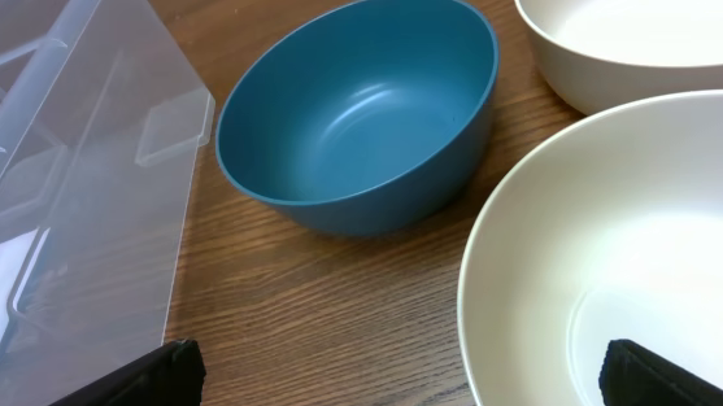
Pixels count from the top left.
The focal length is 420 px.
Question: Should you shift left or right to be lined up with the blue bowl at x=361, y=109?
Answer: left

